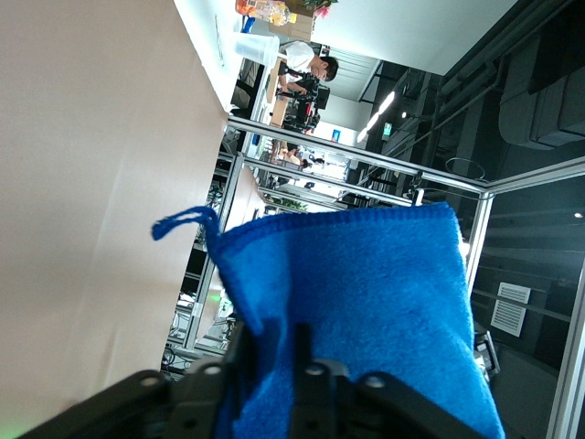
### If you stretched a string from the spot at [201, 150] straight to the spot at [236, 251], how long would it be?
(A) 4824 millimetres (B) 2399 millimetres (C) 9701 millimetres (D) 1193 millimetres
(D) 1193 millimetres

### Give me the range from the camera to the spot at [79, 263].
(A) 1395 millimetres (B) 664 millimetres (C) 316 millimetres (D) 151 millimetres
(B) 664 millimetres

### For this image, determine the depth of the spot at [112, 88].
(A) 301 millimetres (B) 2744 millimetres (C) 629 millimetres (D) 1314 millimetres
(C) 629 millimetres

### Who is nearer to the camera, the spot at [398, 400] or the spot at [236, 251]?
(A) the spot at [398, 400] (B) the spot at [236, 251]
(A) the spot at [398, 400]

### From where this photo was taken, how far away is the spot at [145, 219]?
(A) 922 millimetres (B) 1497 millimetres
(A) 922 millimetres

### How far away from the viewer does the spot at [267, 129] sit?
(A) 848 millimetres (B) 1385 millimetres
(B) 1385 millimetres

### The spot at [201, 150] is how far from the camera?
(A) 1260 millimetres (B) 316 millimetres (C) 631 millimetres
(A) 1260 millimetres

